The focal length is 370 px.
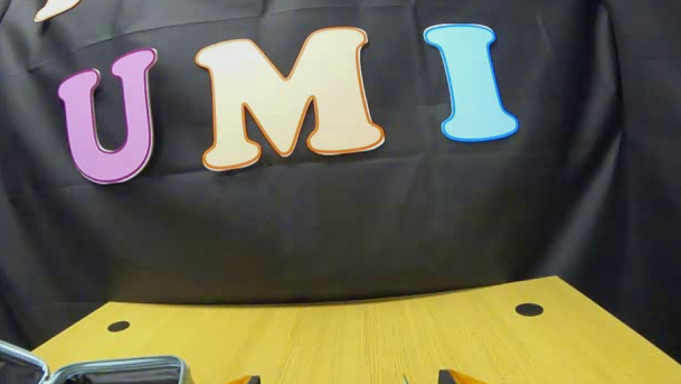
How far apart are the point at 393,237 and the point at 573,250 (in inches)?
18.68

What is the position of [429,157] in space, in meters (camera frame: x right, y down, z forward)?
(0.186, -0.084, 0.731)

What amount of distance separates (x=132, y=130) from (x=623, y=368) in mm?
1054

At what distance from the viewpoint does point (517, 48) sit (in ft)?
2.361

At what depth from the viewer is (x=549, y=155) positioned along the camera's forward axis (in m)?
0.731

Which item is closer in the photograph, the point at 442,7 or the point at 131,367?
the point at 131,367

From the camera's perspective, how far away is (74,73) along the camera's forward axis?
703 mm

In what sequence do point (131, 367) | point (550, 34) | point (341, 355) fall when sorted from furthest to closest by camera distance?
point (550, 34)
point (341, 355)
point (131, 367)

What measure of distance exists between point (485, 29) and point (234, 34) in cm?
57.6

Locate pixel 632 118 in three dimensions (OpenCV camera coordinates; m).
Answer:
(0.757, -0.245, 0.692)

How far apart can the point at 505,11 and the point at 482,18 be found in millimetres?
77

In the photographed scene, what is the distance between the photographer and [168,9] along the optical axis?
71.5cm

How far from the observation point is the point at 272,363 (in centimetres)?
52.1

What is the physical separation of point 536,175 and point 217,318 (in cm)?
79.8

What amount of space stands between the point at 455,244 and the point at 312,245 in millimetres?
310

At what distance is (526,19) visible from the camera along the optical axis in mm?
714

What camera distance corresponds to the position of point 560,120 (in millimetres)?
722

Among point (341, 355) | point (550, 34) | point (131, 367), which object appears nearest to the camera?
point (131, 367)

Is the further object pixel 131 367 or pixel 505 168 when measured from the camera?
pixel 505 168

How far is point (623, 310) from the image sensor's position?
710 millimetres

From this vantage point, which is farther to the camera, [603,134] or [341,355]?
[603,134]

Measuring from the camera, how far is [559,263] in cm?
76.1

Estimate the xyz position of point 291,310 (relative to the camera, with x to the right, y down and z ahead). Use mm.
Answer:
(-107, 286, 726)
